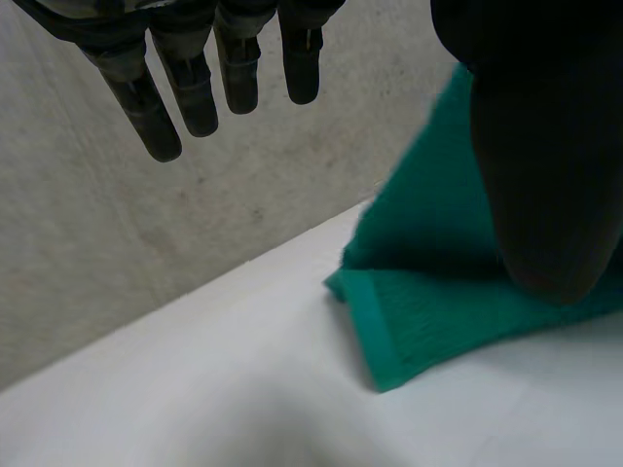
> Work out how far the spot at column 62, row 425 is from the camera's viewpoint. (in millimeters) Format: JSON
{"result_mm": 346}
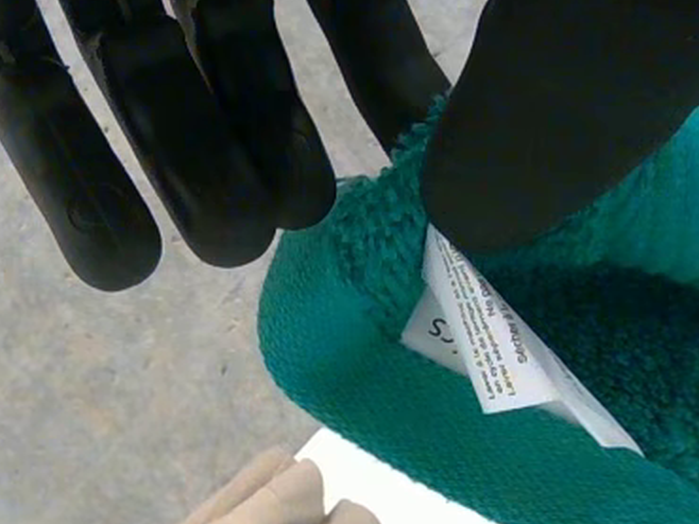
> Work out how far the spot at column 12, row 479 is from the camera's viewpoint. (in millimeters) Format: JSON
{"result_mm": 595}
